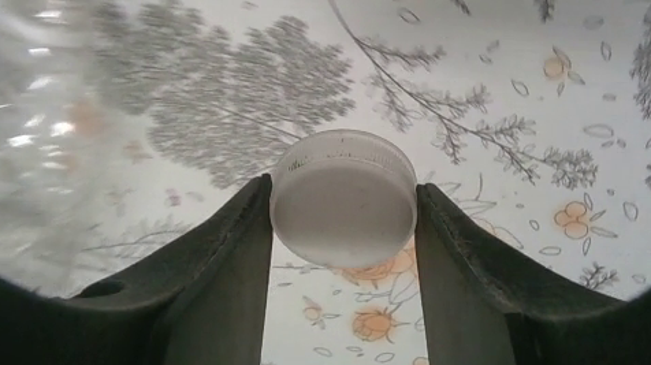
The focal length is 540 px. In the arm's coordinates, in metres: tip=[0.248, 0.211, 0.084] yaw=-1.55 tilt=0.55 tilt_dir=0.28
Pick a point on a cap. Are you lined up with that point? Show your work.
Cap: at (342, 187)
Spot straight below the gripper: (345, 192)
Gap right in the image ~ 0.001 m
Gap up in the image ~ 0.008 m
Image right, in the arm's axes = (cos(yaw), sin(yaw)) = (cos(-1.55), sin(-1.55)) = (0.021, -1.000)
Image up, in the arm's axes = (-sin(yaw), cos(yaw)) = (1.000, 0.021)
Move = gap right * image right + gap up * image up = 0.001 * (0.021, -1.000) + 0.008 * (1.000, 0.021) = (0.008, -0.001) m
New position = tip + move = (0.248, 0.211) + (0.008, -0.001) = (0.256, 0.210) m
Distance to move = sqrt(0.008**2 + (-0.001)**2) = 0.008 m
Lined up (within 0.02 m)? 0.008 < 0.02, so yes
